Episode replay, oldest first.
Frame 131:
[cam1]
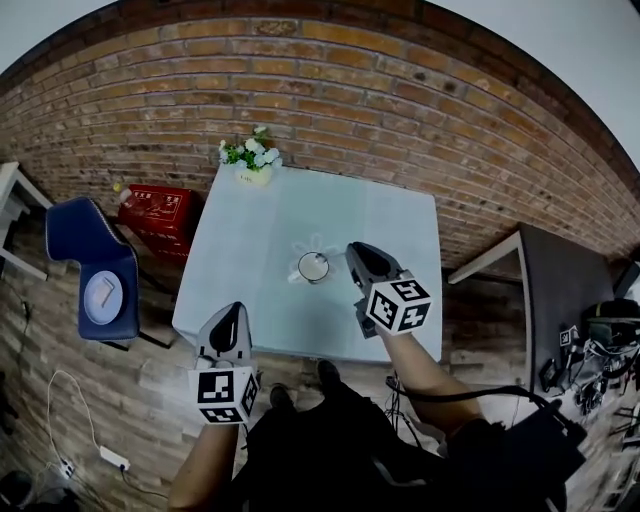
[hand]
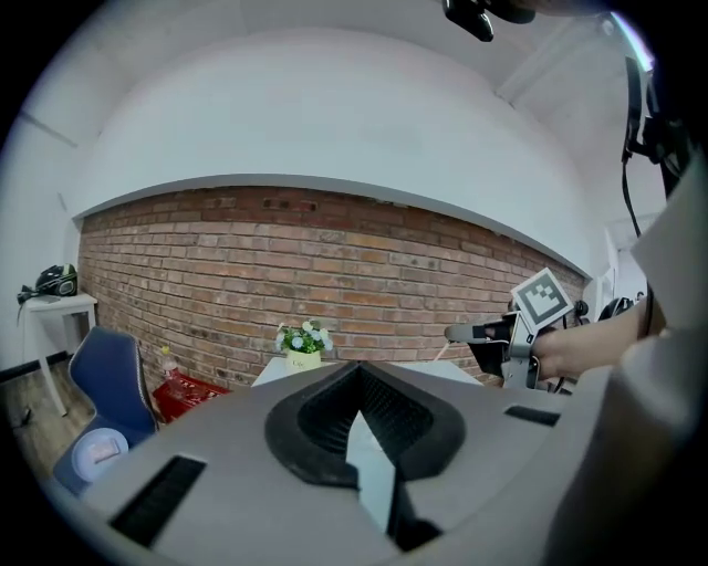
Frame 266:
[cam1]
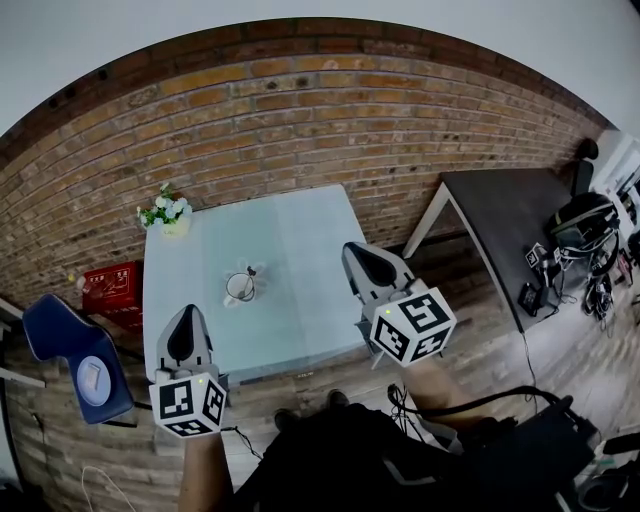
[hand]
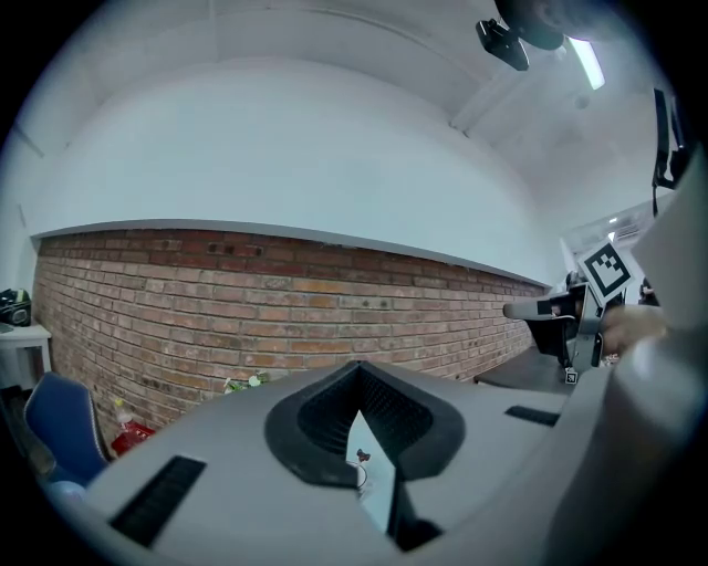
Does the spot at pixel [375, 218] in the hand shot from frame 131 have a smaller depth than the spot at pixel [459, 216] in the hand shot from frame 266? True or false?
true
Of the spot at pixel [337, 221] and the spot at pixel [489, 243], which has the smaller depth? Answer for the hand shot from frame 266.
the spot at pixel [337, 221]
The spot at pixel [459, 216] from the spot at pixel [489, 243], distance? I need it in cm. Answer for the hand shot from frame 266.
around 29.4 cm
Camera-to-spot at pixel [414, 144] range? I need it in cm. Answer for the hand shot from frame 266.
around 77.3 cm
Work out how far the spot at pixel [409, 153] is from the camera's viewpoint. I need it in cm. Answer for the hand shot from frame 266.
around 74.0 cm
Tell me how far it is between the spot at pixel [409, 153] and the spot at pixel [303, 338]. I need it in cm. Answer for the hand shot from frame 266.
around 103.5 cm
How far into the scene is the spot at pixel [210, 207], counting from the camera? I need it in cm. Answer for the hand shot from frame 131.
around 56.7 cm
